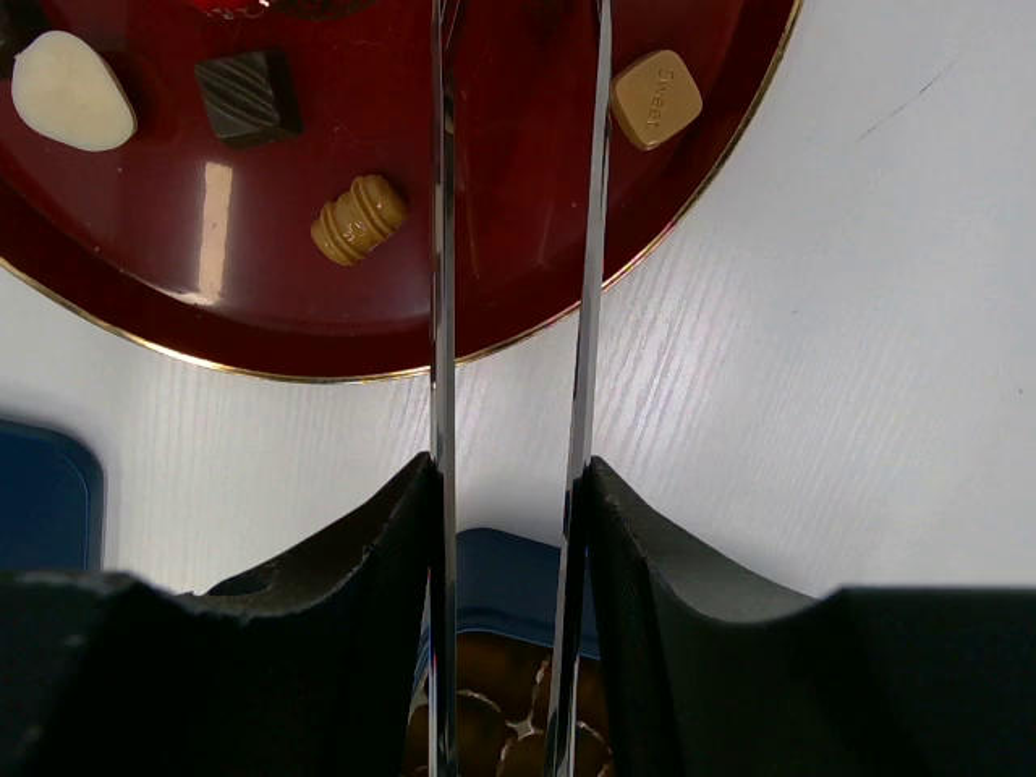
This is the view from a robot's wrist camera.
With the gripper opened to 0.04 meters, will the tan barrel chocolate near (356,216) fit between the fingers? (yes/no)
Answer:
yes
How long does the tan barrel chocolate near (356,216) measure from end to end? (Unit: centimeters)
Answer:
3.2 centimeters
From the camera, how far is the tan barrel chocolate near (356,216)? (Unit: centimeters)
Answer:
20.7 centimeters
